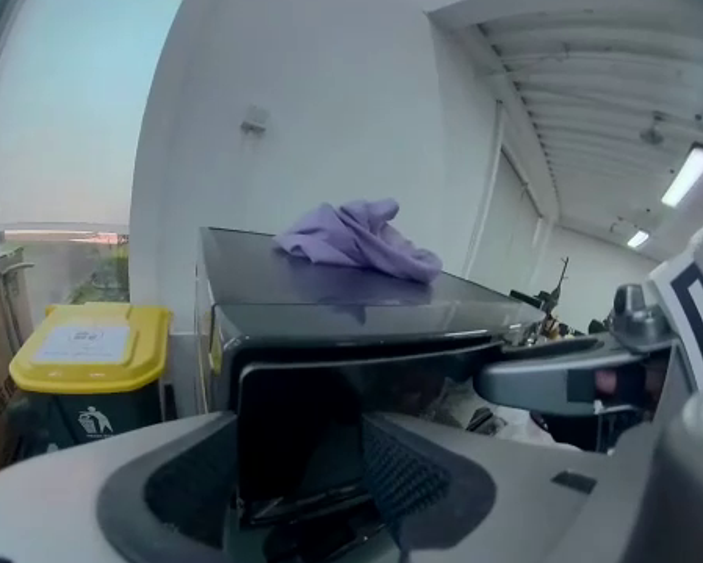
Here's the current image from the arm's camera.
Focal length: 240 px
Question: Along the viewing direction, how far away is point [448, 130]?
(A) 6.58 m
(B) 14.28 m
(C) 1.40 m
(D) 3.03 m
Answer: (C)

Question: Is point [176, 111] or is point [349, 196] the farther one from the camera?
(A) point [349, 196]
(B) point [176, 111]
Answer: (A)

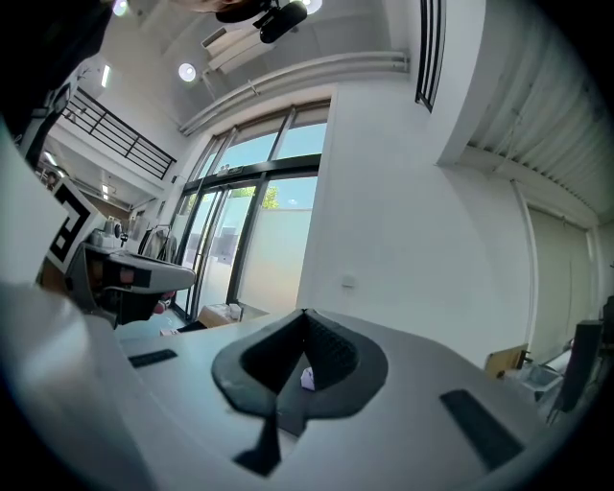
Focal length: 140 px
Question: Along the viewing direction, how far away is point [221, 268]?
(A) 18.09 m
(B) 3.87 m
(C) 8.37 m
(D) 1.79 m
Answer: (D)

Question: Is point [267, 282] or is point [215, 183] the farther one from the camera?
(A) point [267, 282]
(B) point [215, 183]
Answer: (B)

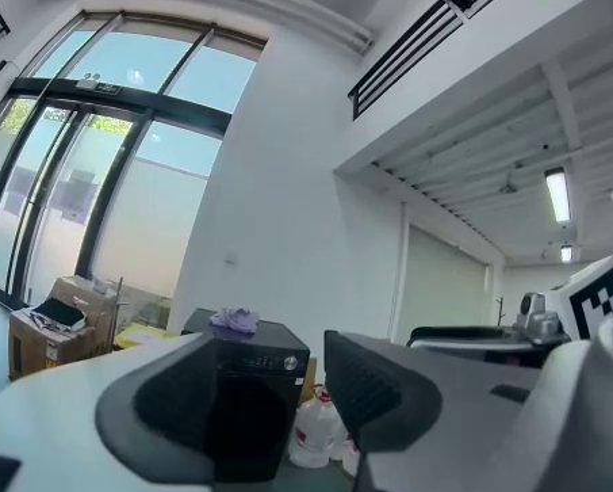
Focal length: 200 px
Question: Along the viewing direction, how far away is point [282, 247]?
(A) 2.51 m
(B) 1.77 m
Answer: (B)

Question: Is point [138, 164] or is point [410, 288] the farther one from the camera?
(A) point [410, 288]
(B) point [138, 164]
Answer: (A)

